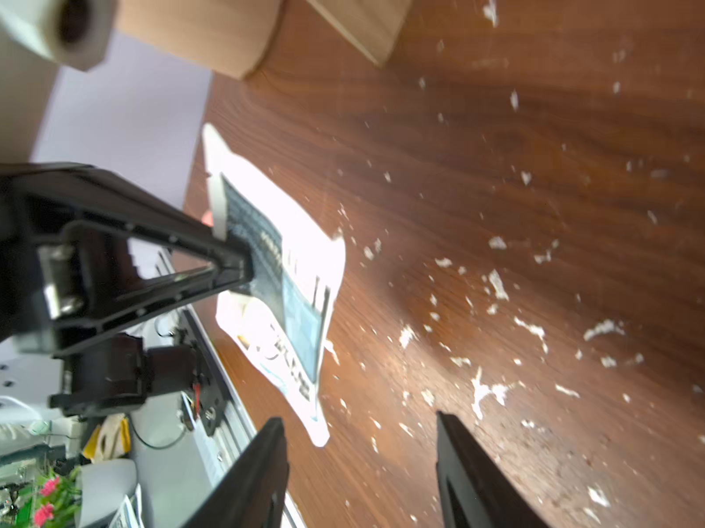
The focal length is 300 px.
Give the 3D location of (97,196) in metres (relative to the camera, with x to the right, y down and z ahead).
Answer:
(-0.102, -0.025, 0.116)

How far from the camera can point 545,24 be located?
184 millimetres

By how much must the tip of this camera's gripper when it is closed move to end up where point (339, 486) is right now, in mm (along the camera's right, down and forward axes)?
(-8, 112, 137)

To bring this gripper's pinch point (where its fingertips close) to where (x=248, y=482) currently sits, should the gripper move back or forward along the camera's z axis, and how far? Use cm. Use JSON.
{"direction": "back", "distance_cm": 2.4}

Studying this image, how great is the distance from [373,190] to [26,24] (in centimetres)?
20.3

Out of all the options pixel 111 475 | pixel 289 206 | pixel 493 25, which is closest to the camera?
pixel 289 206

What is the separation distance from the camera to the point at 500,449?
0.542 feet

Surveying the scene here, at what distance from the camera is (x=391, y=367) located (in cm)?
21.7

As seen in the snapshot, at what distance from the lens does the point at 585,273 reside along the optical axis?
0.501 feet

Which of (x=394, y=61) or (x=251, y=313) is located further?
(x=394, y=61)

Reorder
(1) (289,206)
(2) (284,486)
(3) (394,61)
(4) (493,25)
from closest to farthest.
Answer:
(2) (284,486), (1) (289,206), (4) (493,25), (3) (394,61)

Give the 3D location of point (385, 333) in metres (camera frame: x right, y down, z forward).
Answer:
(0.025, 0.049, 0.224)

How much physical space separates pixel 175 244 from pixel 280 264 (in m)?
0.051

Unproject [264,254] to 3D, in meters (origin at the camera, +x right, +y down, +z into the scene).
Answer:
(-0.040, -0.004, 0.133)

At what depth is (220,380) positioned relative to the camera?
384 millimetres

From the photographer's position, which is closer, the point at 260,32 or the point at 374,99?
the point at 374,99

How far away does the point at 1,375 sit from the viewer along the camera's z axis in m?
0.291

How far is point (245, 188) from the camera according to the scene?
13.1cm

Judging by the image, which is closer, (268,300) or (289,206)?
(289,206)

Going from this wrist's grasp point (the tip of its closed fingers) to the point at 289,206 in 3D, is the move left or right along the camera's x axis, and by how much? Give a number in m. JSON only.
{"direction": "left", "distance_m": 0.023}

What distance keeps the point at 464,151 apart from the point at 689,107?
0.335 feet

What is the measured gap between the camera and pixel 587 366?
0.147 m

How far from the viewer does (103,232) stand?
0.411 ft

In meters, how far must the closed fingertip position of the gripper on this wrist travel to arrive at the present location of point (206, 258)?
0.097

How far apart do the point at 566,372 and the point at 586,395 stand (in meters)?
0.012

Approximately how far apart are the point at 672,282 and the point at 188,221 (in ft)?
0.718

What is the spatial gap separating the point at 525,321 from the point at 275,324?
13.5cm
